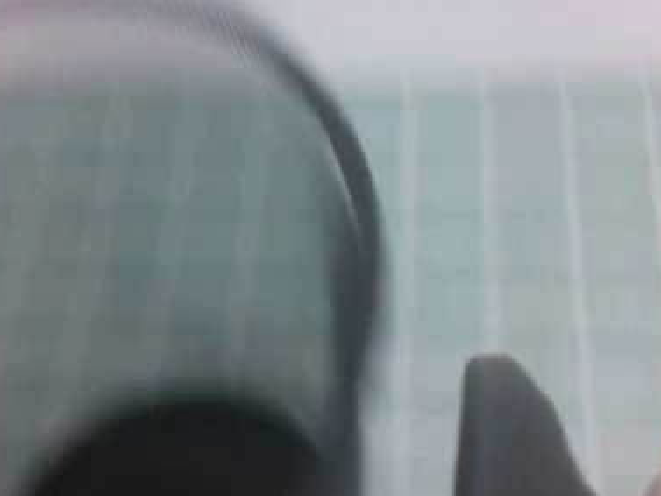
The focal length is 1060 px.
i need the depth for point (518,198)
[inches] Just the number.
20.8
i need the depth for point (79,49)
[inches] Just the number.
22.9
i need the depth for point (177,83)
[inches] Just the number.
23.1
i need the depth for point (458,169)
[inches] Just the number.
21.3
